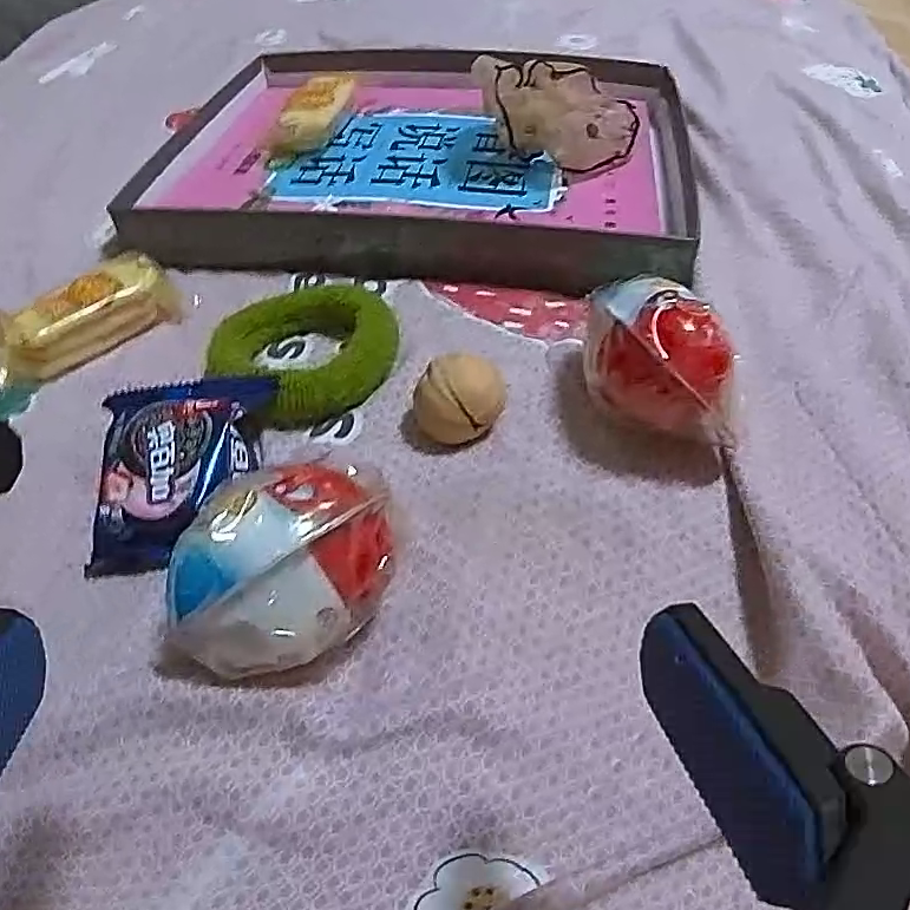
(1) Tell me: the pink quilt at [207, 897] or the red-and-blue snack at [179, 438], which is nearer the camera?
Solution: The nearer one is the pink quilt.
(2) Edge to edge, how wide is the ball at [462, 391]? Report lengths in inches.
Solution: 1.2in, roughly.
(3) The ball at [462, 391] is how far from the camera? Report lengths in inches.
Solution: I'd say 9.5in.
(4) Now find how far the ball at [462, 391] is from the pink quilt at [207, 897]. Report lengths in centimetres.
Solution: Around 17.4cm, point to point.
